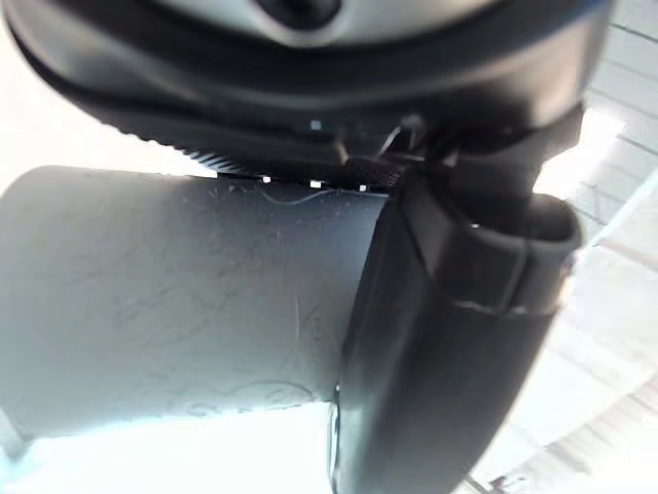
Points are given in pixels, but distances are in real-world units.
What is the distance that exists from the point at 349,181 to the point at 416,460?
2.72 inches

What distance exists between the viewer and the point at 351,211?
0.086m

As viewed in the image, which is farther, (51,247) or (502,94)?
(51,247)

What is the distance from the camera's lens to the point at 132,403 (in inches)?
2.62

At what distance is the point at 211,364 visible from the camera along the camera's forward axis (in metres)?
0.071

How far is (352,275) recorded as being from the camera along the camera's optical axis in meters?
0.082

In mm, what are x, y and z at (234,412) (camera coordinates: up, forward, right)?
(-35, 72, -25)

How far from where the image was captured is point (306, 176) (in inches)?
3.31

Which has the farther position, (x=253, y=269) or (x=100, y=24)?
(x=253, y=269)

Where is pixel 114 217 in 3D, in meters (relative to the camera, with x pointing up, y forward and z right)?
(0.009, 0.071, -0.052)

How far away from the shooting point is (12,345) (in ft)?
0.206

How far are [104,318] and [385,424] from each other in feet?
0.210

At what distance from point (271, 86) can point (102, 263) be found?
0.055m

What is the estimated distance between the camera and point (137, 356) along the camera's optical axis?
0.222 feet

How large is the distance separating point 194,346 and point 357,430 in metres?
0.041

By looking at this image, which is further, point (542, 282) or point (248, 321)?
point (248, 321)

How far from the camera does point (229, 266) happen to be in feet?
0.245

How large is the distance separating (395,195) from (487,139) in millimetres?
18

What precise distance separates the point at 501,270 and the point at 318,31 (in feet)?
0.143

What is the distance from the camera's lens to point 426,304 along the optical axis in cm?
5.3

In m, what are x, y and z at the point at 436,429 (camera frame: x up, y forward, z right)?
(-0.035, 0.064, 0.019)
